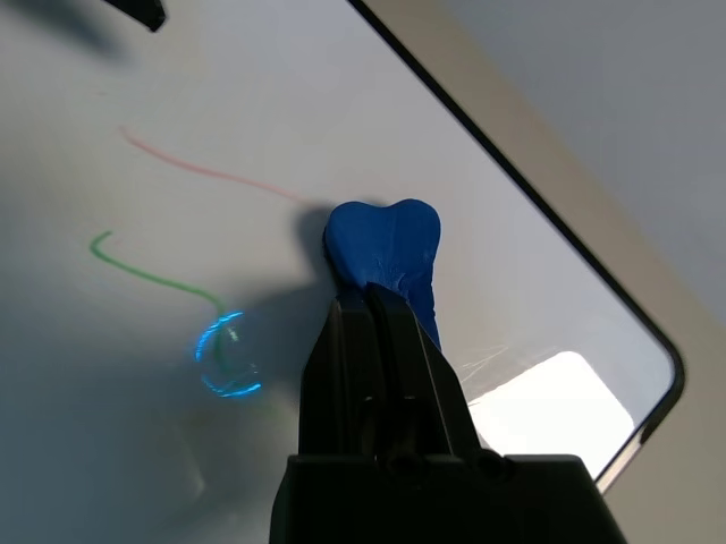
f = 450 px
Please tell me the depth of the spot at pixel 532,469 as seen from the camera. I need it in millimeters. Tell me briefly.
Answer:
67mm.
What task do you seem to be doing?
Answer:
I seem to be wiping marker lines off a whiteboard.
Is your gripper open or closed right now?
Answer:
It is closed around a blue object.
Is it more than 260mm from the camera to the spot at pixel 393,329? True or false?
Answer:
False
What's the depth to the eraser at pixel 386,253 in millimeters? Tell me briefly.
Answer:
150mm, roughly.
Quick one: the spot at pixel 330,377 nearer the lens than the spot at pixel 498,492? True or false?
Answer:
False
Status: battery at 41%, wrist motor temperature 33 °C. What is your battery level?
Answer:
41%
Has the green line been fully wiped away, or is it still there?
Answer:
Still there
